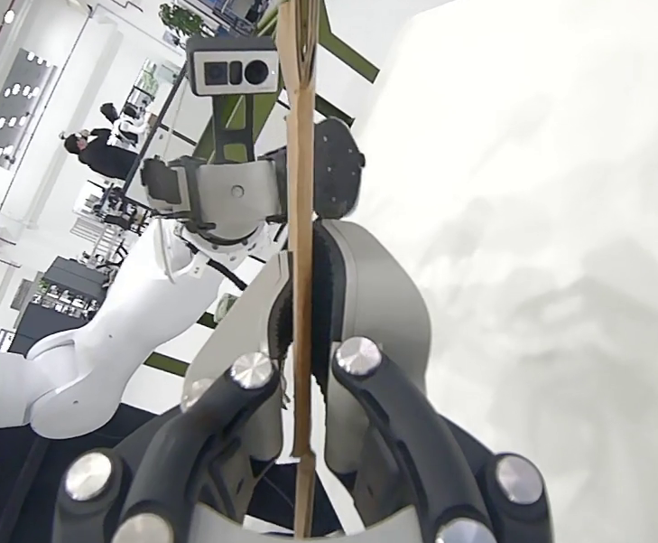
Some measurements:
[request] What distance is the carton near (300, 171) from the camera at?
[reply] From the lens, the carton near (300, 171) is about 0.100 metres away.
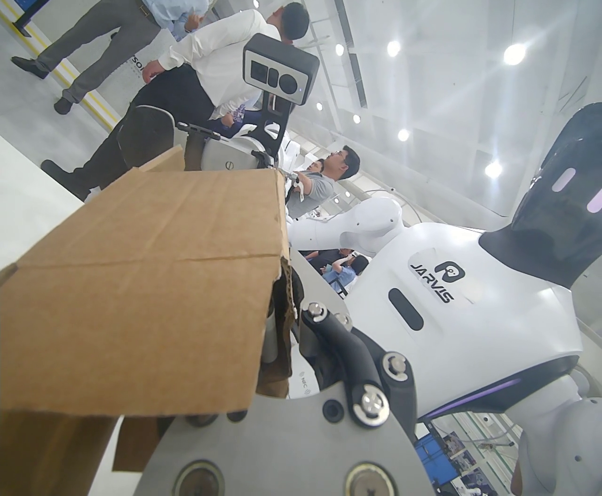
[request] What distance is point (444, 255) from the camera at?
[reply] From the lens, point (444, 255) is about 0.313 metres away.
